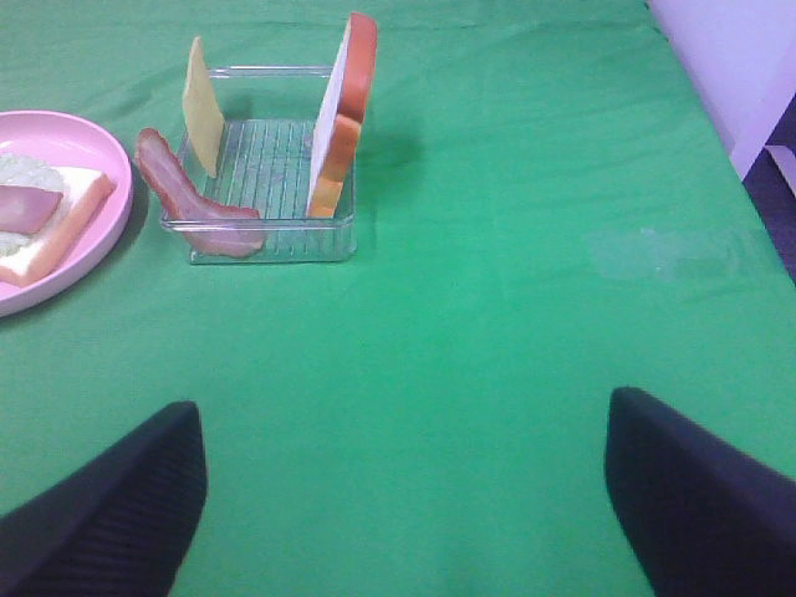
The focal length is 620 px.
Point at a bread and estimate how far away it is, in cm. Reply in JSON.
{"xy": [26, 266], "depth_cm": 42.6}
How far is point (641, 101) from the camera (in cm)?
59.9
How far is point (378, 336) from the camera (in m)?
0.421
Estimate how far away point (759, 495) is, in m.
0.080
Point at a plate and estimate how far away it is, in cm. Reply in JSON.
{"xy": [56, 137], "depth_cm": 52.3}
